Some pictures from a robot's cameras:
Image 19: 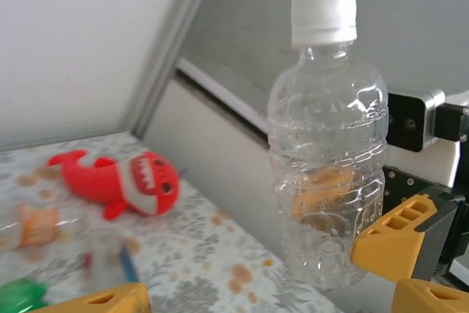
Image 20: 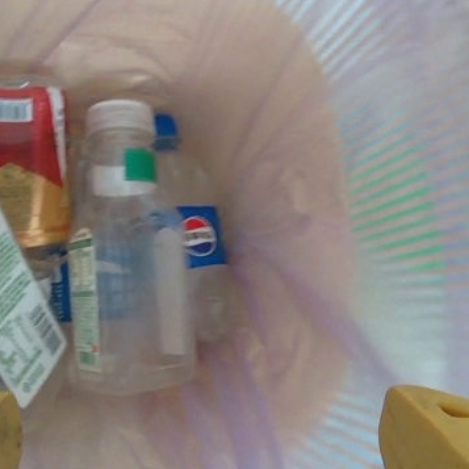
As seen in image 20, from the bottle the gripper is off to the right.
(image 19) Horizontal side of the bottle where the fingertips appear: left
